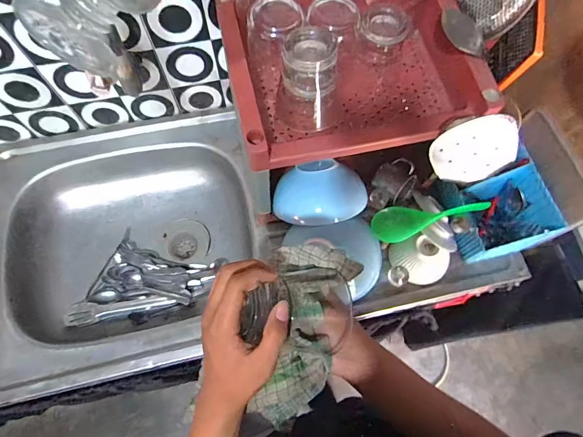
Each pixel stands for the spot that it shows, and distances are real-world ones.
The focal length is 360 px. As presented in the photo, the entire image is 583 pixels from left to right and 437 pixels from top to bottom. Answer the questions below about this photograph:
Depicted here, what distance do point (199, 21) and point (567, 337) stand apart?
1869mm

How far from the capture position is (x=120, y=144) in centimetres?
81.9

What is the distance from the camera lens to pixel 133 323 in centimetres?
74.0

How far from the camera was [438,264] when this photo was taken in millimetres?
655

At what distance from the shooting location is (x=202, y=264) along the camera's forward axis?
812 mm

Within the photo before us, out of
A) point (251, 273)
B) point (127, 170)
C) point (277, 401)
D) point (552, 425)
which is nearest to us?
point (251, 273)

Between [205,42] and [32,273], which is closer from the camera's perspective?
[205,42]

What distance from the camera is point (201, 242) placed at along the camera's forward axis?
835 mm

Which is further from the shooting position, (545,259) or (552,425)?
(552,425)

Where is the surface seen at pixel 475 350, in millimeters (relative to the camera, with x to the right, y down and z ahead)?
(743, 533, 1458)

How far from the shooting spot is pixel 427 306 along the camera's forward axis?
710 millimetres

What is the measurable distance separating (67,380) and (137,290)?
0.209 m

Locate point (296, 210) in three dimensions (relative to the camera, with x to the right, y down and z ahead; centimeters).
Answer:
(0.9, -1.4, 64.3)

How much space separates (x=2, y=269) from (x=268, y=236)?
0.511 metres

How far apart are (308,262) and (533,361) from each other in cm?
167.3

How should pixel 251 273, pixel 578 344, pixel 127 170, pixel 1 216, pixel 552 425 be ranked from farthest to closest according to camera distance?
pixel 578 344, pixel 552 425, pixel 127 170, pixel 1 216, pixel 251 273

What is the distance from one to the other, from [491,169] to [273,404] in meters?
0.374

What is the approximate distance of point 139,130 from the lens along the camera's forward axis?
2.688 feet

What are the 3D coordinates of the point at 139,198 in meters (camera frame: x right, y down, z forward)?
(-0.363, -0.048, 0.861)

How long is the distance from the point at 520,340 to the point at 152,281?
1.572 meters

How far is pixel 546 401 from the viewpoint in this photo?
4.628 ft

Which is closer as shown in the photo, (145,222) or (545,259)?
(545,259)

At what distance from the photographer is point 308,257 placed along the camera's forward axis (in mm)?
395
